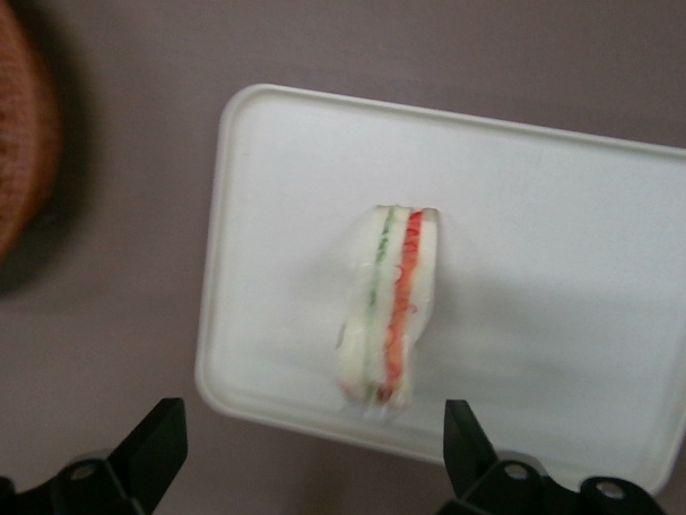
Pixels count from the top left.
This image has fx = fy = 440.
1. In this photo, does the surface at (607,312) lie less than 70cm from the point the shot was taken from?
yes
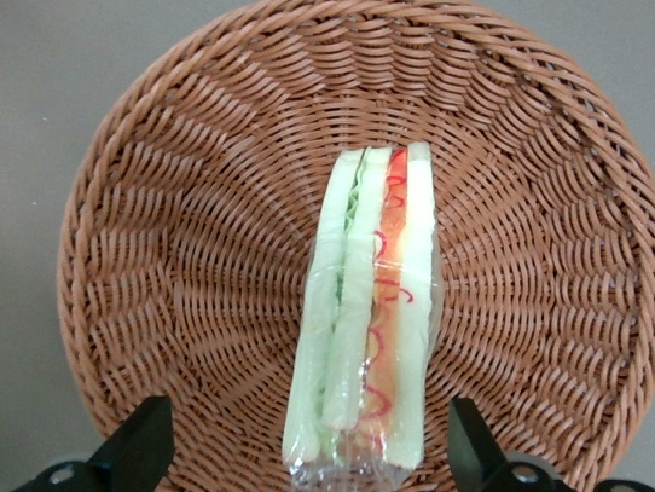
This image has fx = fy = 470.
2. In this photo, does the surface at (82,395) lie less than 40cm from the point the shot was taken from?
yes
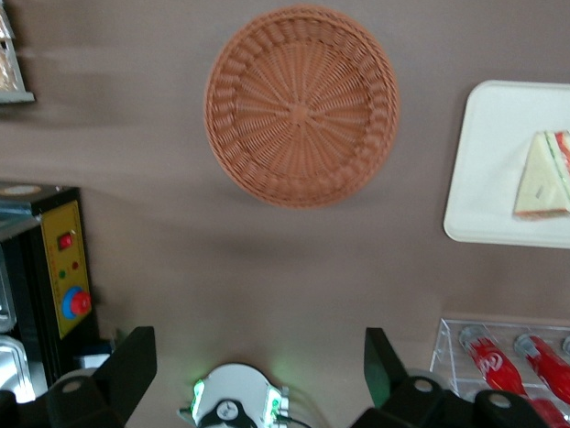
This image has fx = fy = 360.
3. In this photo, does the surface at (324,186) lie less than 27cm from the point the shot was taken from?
no
